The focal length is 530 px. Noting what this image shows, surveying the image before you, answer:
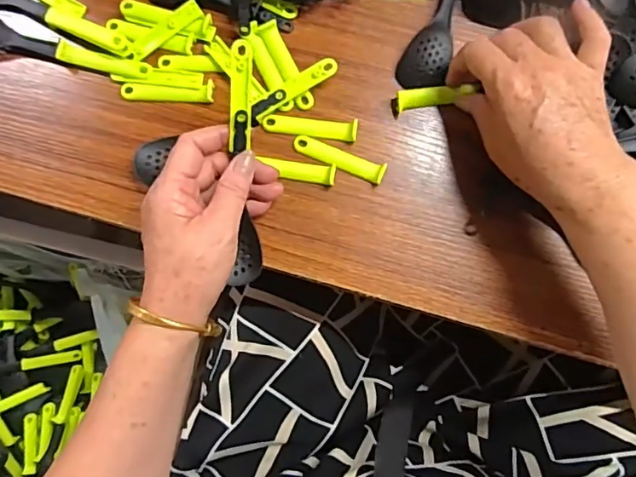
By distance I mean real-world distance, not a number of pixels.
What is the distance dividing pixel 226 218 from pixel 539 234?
24.3 cm

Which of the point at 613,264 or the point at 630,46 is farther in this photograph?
the point at 630,46

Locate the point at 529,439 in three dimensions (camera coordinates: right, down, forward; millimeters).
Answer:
(198, 190, 499)

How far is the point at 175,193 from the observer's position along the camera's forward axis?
1.161ft

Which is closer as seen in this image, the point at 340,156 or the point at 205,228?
the point at 205,228

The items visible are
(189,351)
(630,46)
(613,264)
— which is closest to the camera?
(613,264)

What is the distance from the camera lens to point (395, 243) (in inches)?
16.43

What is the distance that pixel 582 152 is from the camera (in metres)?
0.335

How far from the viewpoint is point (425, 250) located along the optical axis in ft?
1.373

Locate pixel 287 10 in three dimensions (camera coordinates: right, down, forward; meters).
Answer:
(-0.025, -0.189, 0.439)

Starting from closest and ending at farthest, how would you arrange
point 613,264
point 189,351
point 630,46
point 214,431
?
1. point 613,264
2. point 189,351
3. point 630,46
4. point 214,431

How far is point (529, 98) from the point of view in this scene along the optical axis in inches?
13.62

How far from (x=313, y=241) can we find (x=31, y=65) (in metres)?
0.284

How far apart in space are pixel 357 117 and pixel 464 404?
311 mm

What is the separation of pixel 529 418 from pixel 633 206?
0.265m

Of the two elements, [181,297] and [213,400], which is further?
[213,400]

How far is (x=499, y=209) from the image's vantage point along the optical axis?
42.1 cm

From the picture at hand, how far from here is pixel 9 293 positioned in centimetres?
77.0

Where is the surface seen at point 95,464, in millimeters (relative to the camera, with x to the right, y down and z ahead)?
(-138, 141, 330)

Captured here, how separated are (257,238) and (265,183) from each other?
0.045 m

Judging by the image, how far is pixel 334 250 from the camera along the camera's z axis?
1.370 feet

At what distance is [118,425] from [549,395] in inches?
14.83

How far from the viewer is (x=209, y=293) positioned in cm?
35.6
